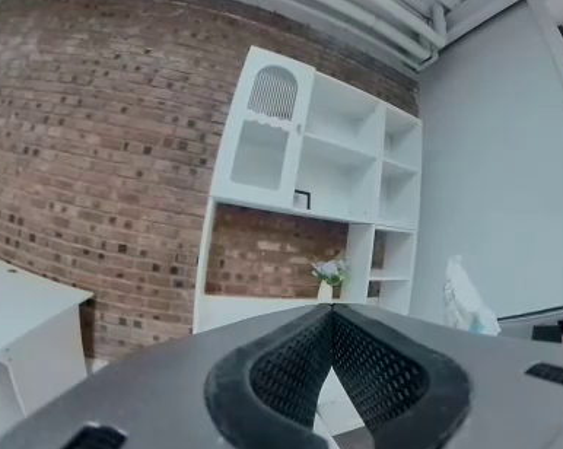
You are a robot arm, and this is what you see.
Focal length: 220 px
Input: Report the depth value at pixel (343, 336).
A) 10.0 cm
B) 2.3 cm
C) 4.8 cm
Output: A
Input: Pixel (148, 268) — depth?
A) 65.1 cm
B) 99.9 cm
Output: B
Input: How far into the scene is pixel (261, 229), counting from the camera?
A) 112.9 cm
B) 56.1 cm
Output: A
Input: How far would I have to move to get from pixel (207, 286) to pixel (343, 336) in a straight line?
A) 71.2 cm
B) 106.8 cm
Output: B
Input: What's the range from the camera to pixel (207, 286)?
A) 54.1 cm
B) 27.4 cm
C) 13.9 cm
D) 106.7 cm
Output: D
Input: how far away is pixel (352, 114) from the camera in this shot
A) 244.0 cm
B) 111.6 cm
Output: B
